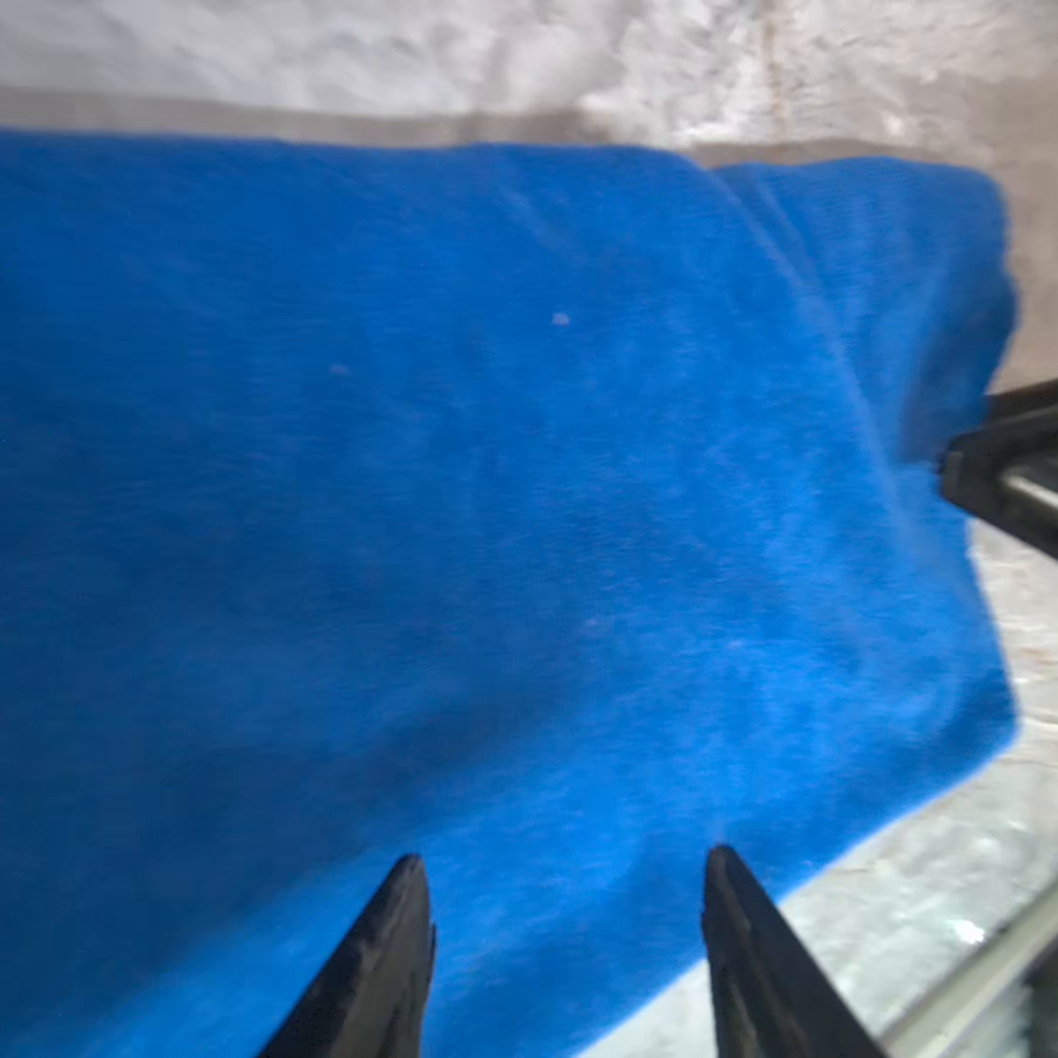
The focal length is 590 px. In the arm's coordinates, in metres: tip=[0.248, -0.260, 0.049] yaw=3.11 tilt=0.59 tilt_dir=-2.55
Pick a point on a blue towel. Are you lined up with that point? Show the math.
Blue towel: pixel (321, 512)
Where the gripper would land: (490, 797)
Offset right in the picture ≈ -0.030 m
Offset up in the picture ≈ 0.054 m
Picture right, in the arm's axes = (cos(yaw), sin(yaw)) = (cos(3.11), sin(3.11)) = (-1.000, 0.032)
Picture up, in the arm's axes = (-sin(yaw), cos(yaw)) = (-0.032, -1.000)
Move = offset right * picture right + offset up * picture up = -0.030 * (-1.000, 0.032) + 0.054 * (-0.032, -1.000) = (0.028, -0.055) m
New position = tip + move = (0.248, -0.260) + (0.028, -0.055) = (0.276, -0.315) m
Distance to move = sqrt(0.028^2 + (-0.055)^2) = 0.062 m
Lined up (within 0.02 m)? 0.062 >= 0.02, so no
